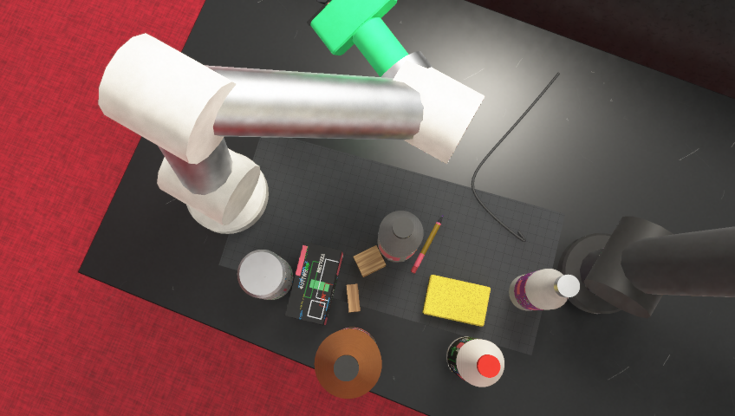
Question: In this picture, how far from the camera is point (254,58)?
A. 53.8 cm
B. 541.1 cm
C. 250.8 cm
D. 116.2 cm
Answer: D

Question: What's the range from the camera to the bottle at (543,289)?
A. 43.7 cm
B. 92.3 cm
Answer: B

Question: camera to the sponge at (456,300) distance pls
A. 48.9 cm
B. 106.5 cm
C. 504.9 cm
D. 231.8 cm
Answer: B

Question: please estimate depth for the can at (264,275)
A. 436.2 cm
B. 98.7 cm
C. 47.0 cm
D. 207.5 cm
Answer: B

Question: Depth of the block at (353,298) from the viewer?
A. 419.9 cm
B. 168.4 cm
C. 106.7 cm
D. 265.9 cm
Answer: C

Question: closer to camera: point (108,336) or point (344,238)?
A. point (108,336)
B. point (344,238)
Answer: B

